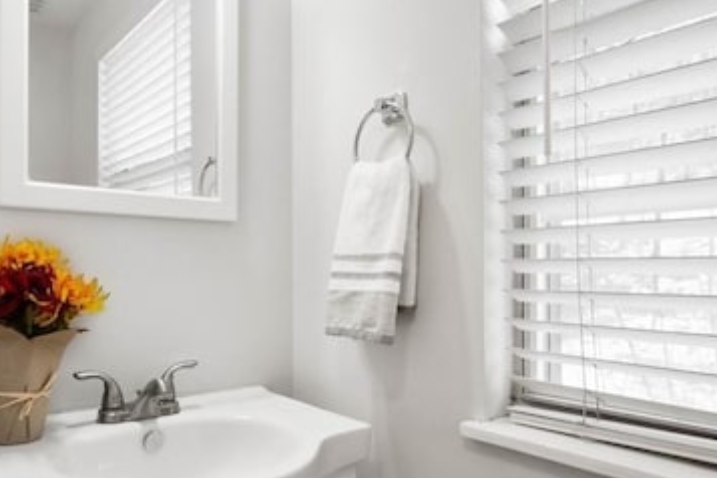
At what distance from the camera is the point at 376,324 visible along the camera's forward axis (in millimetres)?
1064

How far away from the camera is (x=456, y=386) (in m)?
1.05

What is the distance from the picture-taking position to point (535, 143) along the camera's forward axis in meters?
1.02

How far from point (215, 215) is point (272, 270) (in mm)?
209

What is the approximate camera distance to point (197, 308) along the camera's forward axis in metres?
1.24

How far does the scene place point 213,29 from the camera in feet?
4.37

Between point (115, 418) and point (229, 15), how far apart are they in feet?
3.11

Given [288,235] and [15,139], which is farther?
[288,235]

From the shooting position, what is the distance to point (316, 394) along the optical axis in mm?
1337

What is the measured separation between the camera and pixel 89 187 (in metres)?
1.10

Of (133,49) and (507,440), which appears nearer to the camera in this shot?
(507,440)

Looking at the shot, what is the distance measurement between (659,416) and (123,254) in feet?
3.30

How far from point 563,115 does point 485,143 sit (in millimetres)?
130

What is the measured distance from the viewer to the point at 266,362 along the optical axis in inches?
53.3

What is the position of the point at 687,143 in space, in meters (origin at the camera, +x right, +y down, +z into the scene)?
(0.45, -0.13, 0.85)

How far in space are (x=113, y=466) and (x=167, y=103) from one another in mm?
793

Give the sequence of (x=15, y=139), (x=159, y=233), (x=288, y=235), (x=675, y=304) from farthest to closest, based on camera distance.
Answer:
1. (x=288, y=235)
2. (x=159, y=233)
3. (x=15, y=139)
4. (x=675, y=304)

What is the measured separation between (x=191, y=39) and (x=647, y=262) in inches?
41.0

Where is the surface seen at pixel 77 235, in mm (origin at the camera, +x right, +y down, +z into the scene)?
(-569, -6, 1069)

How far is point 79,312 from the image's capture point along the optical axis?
89 centimetres

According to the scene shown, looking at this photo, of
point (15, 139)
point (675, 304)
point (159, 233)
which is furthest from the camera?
point (159, 233)

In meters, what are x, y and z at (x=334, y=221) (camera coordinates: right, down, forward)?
(-0.06, -0.04, 1.33)
